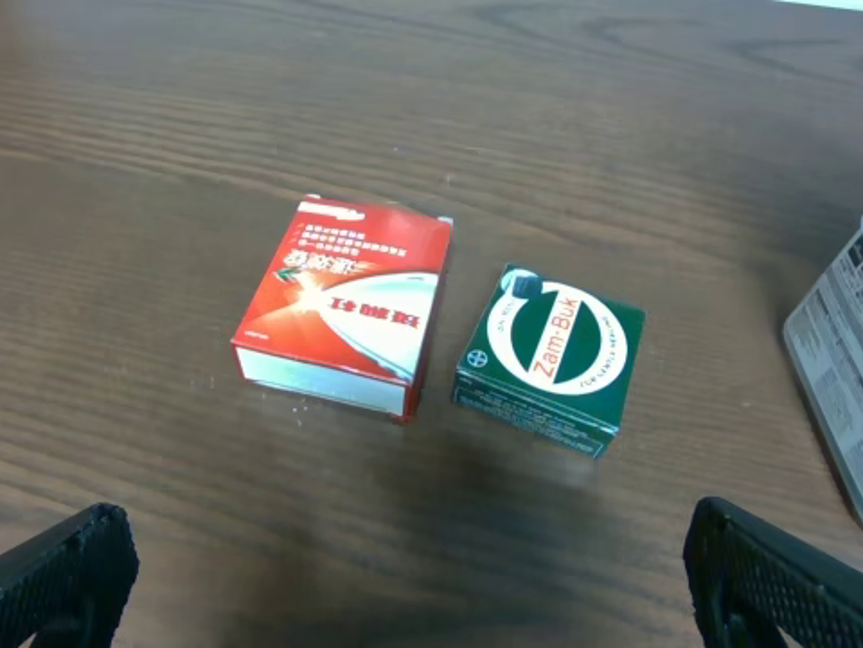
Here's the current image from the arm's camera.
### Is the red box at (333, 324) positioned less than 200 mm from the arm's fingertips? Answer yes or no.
Yes.

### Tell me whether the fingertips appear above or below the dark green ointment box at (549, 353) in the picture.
Below.

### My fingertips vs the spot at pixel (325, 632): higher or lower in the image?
Higher.

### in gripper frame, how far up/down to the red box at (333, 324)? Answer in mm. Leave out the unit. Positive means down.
+27

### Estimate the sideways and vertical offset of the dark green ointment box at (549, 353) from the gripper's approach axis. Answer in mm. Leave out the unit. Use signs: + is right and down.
+60, +37

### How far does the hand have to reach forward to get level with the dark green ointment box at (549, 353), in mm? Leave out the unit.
128

